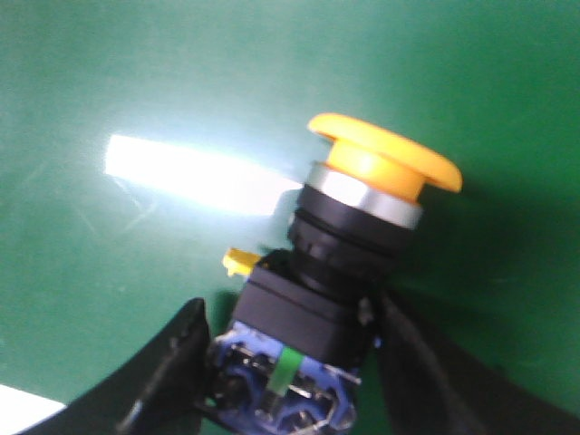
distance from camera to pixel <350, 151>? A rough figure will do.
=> Its depth is about 10 centimetres.
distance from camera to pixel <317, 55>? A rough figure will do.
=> Its depth is about 12 centimetres.
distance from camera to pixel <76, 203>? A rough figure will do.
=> Its depth is about 13 centimetres.
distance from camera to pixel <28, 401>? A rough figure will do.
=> Its depth is about 13 centimetres.
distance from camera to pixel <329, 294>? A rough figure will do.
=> Its depth is about 10 centimetres.
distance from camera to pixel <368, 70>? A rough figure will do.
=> Its depth is about 12 centimetres.
